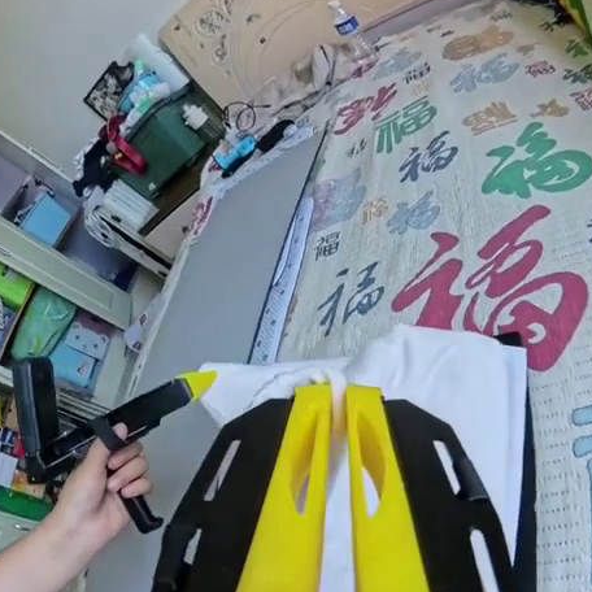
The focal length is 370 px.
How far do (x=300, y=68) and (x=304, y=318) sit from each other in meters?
1.236

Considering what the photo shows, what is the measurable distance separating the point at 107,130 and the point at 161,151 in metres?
0.347

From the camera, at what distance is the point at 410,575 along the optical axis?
0.051m

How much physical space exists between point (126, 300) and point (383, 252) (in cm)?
269.8

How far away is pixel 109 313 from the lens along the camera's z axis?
2.586m

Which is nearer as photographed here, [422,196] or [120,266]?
[422,196]

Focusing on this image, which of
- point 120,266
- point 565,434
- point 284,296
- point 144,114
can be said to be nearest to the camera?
point 565,434

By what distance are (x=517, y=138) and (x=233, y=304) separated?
2.091 feet

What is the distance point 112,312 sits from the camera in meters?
2.611

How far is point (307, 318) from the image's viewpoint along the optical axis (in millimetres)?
606

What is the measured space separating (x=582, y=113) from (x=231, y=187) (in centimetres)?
111.9

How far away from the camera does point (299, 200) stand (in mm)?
888

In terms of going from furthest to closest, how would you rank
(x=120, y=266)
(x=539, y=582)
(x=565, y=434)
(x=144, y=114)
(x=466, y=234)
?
(x=120, y=266) → (x=144, y=114) → (x=466, y=234) → (x=565, y=434) → (x=539, y=582)

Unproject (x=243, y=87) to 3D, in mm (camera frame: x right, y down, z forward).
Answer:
(-280, -1065, 1780)

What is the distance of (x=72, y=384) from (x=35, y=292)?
0.735 metres

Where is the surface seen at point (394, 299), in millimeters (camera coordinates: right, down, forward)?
(131, 1, 489)

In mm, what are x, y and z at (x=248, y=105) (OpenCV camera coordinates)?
(-205, -793, 1474)

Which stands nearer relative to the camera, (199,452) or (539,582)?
(539,582)

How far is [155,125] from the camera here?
1.749m

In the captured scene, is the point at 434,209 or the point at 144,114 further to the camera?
the point at 144,114

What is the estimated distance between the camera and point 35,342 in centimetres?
232.6

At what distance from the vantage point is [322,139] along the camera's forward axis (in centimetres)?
104.5

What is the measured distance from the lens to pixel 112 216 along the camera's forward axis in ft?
6.760
